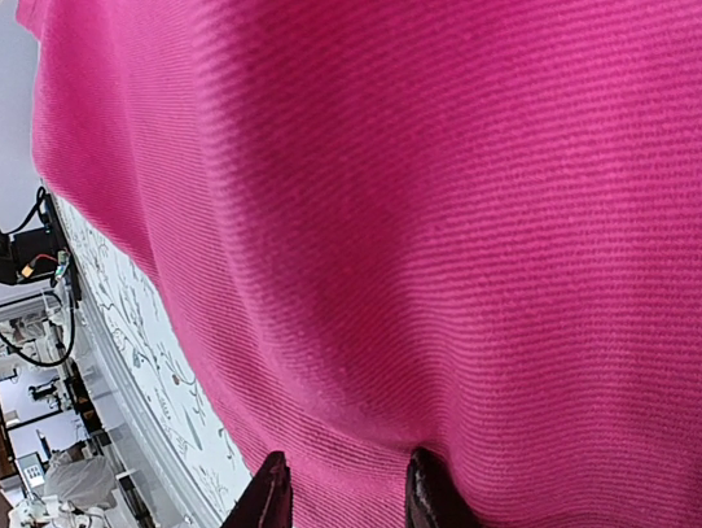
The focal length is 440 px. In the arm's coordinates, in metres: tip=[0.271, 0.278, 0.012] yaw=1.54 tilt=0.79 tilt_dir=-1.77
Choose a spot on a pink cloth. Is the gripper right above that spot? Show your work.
Pink cloth: at (425, 179)
Going straight down, the gripper lands at: (360, 459)
Error right in the picture ≈ 0.015 m
Error up in the picture ≈ 0.067 m
Picture right, in the arm's axes = (cos(yaw), sin(yaw)) = (cos(1.54), sin(1.54)) = (0.031, 1.000)
Picture up, in the arm's axes = (-sin(yaw), cos(yaw)) = (-1.000, 0.031)
Move = error right × picture right + error up × picture up = 0.015 × (0.031, 1.000) + 0.067 × (-1.000, 0.031) = (-0.067, 0.017) m
Target = tip + move = (0.271, 0.278) + (-0.067, 0.017) = (0.204, 0.295) m
Distance to move = √((-0.067)² + 0.017²) = 0.069 m
Lined up (within 0.02 m)? 0.069 ≥ 0.02, so no
